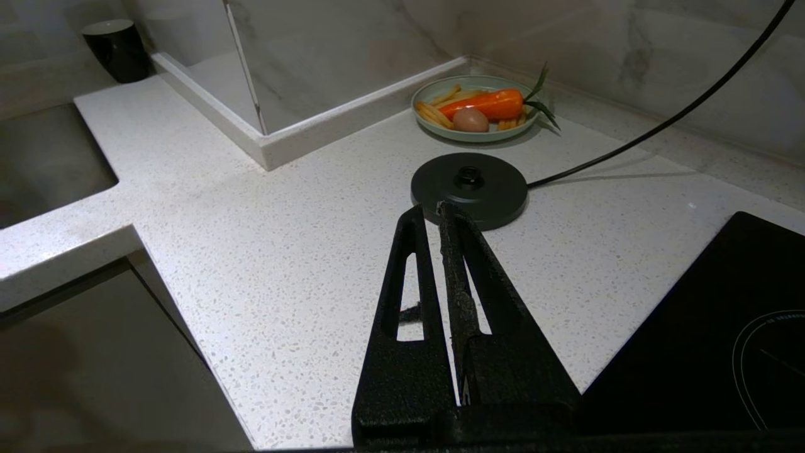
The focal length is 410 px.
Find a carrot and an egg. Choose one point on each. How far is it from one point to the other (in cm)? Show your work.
Carrot: pixel (499, 104), depth ≈ 57.9 cm
Egg: pixel (470, 121), depth ≈ 56.5 cm
Offset in the image plane ≈ 5.1 cm
Depth offset = 57.9 − 56.5 = 1.4 cm
Total distance = √(offset in the image plane² + depth offset²) = √(5.1² + 1.4²) = 5.3 cm
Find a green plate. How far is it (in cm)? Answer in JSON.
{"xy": [473, 82], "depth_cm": 65.6}
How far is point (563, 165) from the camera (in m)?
0.528
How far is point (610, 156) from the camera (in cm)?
47.9
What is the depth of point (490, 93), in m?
0.595
